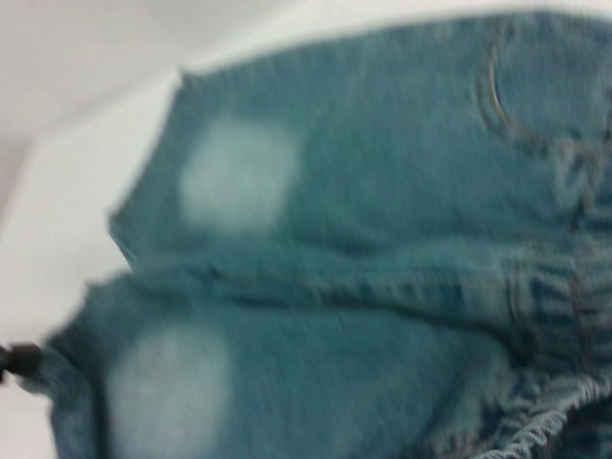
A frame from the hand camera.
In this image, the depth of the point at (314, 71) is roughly 0.438 metres.
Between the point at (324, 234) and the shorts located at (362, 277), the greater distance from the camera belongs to the point at (324, 234).
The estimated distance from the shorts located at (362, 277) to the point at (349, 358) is 0.041 metres.
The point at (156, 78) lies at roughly 0.663 metres from the camera.
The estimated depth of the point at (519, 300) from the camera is 0.232 metres.
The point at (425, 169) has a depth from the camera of 0.322 metres.
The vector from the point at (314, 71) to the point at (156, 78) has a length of 0.292 metres.
